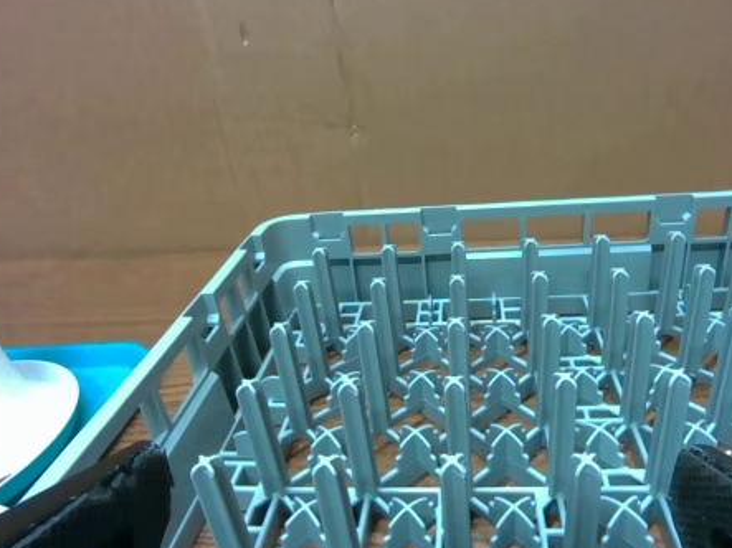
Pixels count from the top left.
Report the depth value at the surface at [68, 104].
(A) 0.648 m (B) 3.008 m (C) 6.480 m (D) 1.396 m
(A)
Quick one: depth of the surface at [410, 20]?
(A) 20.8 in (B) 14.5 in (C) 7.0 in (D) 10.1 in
(A)
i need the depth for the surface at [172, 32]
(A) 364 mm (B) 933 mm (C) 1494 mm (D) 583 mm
(D)
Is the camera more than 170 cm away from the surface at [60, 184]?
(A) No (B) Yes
(A)
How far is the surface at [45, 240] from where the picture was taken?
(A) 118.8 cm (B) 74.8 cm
(B)
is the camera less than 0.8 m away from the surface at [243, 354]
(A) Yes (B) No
(A)
